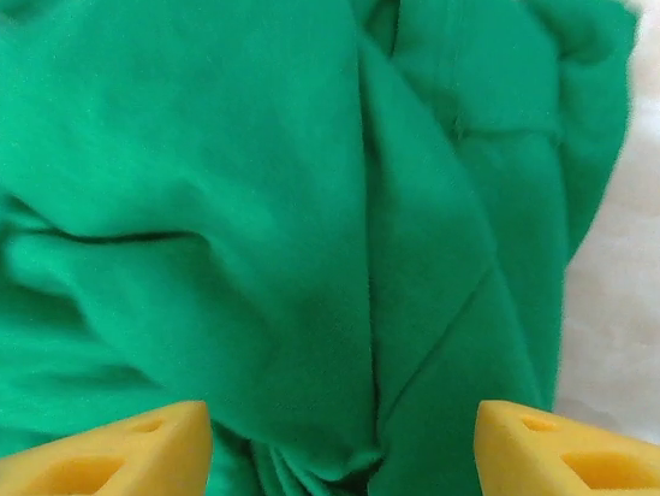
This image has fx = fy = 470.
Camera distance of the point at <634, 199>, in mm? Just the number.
151

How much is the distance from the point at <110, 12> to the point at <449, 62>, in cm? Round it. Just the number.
9

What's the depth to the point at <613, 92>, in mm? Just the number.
134

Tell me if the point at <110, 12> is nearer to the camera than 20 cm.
yes

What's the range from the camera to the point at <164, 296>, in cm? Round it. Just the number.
11

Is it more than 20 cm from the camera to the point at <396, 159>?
no

